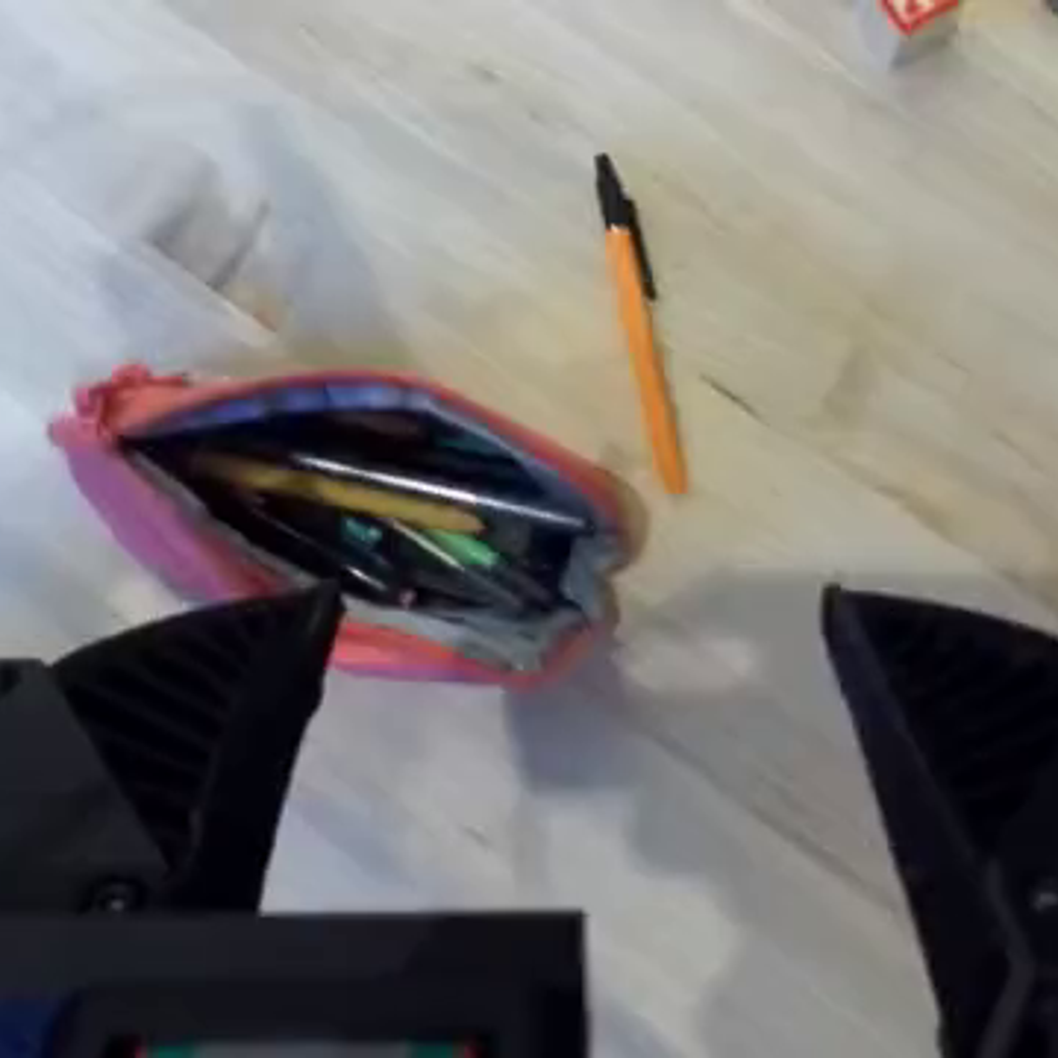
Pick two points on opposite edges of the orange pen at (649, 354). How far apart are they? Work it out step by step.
Real span ≈ 14.5 cm
Edge pixels: (607, 158), (679, 494)
Span in pixels = √((679 - 607)² + (494 - 158)²) = 344 px
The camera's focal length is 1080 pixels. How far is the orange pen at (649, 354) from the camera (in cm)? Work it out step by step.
Distance = focal length × real span / span in pixels = 1080 × 14.5 / 344 = 45.5 cm
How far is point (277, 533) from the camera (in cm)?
42.1
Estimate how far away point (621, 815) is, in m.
0.440
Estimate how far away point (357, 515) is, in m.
0.422
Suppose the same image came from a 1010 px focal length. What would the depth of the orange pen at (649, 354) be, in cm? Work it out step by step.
Distance = focal length × real span / span in pixels = 1010 × 14.5 / 344 = 42.6 cm
